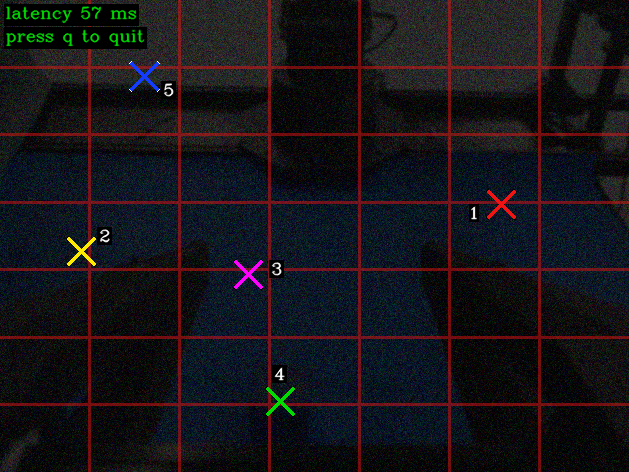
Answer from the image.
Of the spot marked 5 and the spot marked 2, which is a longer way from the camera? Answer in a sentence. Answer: I think the spot marked 5.
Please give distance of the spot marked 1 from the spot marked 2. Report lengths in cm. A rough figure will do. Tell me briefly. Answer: Roughly 45 centimeters in a straight line.
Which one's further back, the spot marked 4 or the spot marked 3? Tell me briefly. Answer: Probably the spot marked 3.
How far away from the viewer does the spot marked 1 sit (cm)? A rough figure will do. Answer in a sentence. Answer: It's roughly 69 centimeters from the lens.
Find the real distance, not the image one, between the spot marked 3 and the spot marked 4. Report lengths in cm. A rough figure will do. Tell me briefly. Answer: Estimated: 19 centimeters.
